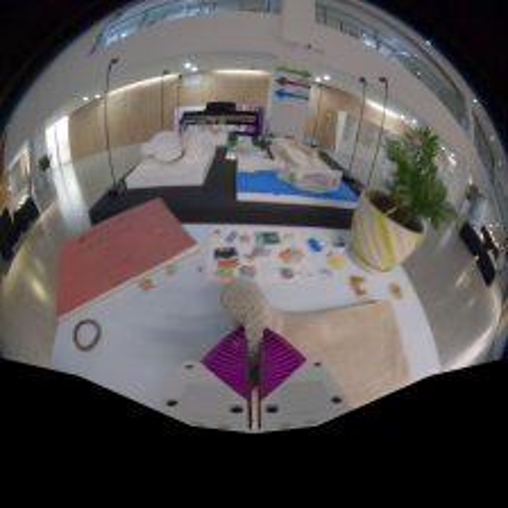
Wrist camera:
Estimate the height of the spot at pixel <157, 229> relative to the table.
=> 2.1 cm
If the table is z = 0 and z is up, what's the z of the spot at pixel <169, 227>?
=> 2.2 cm
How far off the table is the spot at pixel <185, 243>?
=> 1.9 cm
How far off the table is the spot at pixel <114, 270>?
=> 1.6 cm
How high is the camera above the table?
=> 28.4 cm
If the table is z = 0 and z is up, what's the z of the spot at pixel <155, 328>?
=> 0.0 cm
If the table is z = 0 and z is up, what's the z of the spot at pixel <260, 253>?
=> 0.0 cm
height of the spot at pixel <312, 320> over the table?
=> 2.8 cm
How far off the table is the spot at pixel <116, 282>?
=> 1.5 cm
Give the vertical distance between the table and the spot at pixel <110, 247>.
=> 2.1 cm
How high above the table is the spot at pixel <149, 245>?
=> 1.9 cm
